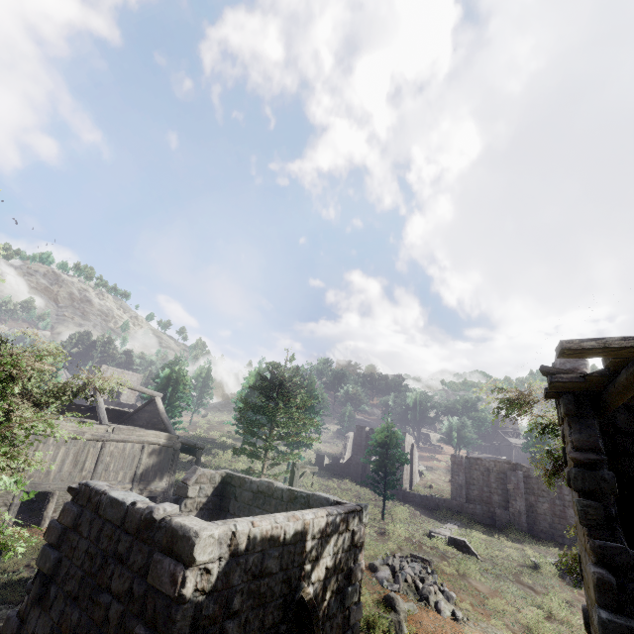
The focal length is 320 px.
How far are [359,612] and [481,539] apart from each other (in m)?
24.2

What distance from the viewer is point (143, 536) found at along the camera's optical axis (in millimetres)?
5172

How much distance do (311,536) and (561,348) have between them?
6115 mm

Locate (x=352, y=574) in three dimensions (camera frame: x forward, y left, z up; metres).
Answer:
(7.93, -0.88, -6.43)

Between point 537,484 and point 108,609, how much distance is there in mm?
35784

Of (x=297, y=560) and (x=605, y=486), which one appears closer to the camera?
(x=605, y=486)

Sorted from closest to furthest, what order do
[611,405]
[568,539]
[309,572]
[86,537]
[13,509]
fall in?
1. [611,405]
2. [86,537]
3. [309,572]
4. [13,509]
5. [568,539]

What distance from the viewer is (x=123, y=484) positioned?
18859 millimetres

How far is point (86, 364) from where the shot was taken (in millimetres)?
73688

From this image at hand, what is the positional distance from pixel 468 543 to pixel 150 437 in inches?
922

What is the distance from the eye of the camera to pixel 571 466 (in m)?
6.11

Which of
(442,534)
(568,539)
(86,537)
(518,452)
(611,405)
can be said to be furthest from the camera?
(518,452)

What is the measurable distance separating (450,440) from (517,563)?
37683 millimetres

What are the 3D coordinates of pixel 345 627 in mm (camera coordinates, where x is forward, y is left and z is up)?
(7582, -675, -7428)

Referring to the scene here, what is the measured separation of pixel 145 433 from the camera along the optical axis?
20.3 metres

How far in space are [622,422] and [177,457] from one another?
2319 centimetres

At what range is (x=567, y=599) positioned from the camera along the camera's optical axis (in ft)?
60.1

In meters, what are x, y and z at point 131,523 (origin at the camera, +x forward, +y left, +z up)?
(5.45, 3.19, -3.55)

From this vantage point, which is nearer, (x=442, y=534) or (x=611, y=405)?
(x=611, y=405)

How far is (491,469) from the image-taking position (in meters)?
31.6

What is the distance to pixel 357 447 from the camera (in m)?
37.5

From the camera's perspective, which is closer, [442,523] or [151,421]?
[151,421]

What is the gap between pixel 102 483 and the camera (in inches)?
266
